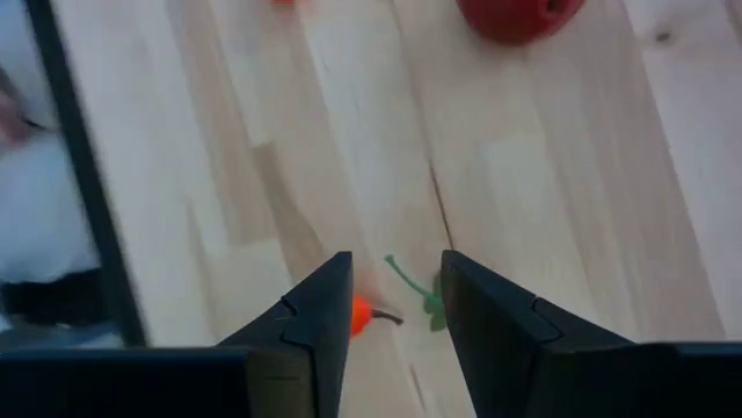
Determine the displacement, expressed in the gripper frame, that brings the fingertips to the green stem at pixel (409, 282). Answer in m. Reply in plain English. Answer: 0.009 m right, 0.041 m down and 0.060 m forward, relative to the hand.
vertical gripper-frame offset to the small orange fruit at pixel (365, 314)? Answer in m. Reply in plain English. Answer: Should be 0.052 m down.
Do we move right or left to line up with the small orange fruit at pixel (365, 314)? Reply in plain English. Answer: Should be left.
What distance separates the small orange fruit at pixel (365, 314) from the camera? Answer in m. Reply in plain English. Answer: 0.176 m.
